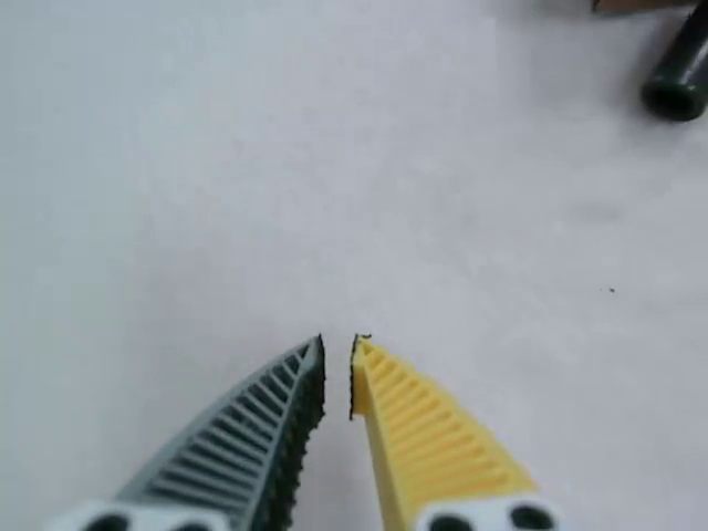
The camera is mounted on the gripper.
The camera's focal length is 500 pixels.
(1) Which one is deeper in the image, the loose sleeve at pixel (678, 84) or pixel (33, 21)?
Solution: Pixel (33, 21)
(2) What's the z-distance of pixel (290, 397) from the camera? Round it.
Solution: 11 centimeters
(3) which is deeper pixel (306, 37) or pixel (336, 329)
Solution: Pixel (306, 37)
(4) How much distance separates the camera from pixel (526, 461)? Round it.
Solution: 15 centimeters
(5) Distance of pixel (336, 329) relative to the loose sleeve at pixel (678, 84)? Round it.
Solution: 14 centimeters
